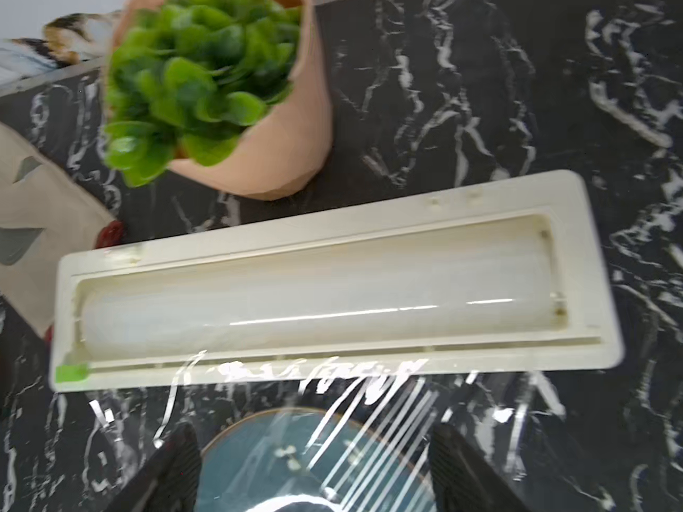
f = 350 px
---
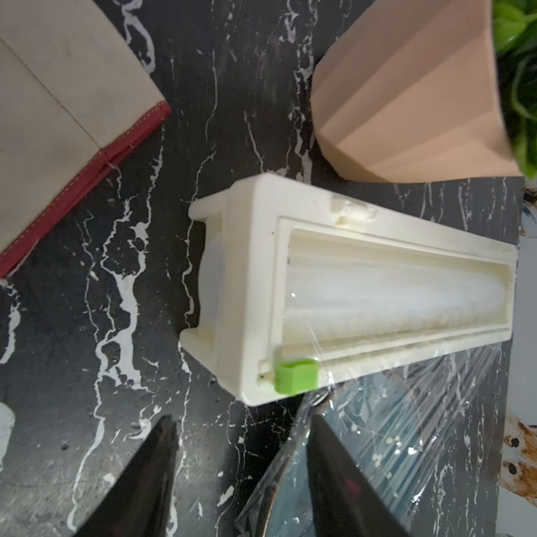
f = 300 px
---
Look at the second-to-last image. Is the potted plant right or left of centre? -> Left.
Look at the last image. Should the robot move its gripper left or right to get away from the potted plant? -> Left.
